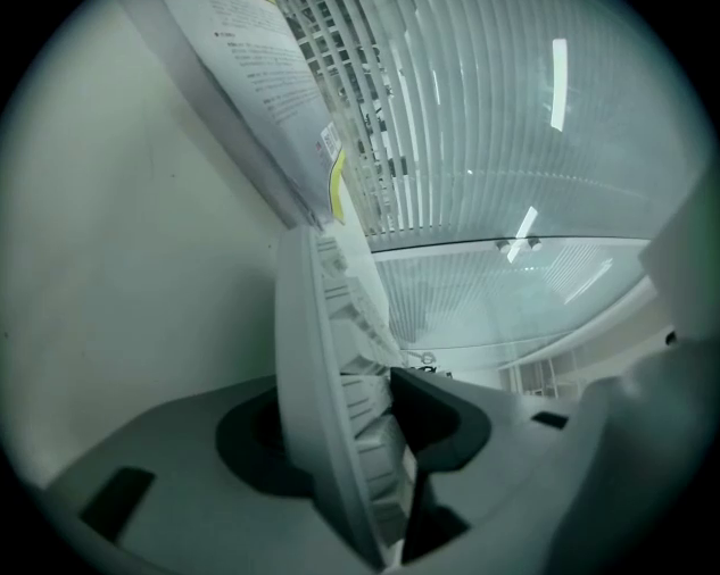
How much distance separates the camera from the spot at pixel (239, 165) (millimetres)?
51
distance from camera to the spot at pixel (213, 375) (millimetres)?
40
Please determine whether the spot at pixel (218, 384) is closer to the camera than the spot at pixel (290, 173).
Yes.
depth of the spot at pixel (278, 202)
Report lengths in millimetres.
69
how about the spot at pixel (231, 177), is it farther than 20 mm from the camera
Yes.
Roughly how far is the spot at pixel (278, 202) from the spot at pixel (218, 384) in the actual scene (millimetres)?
76
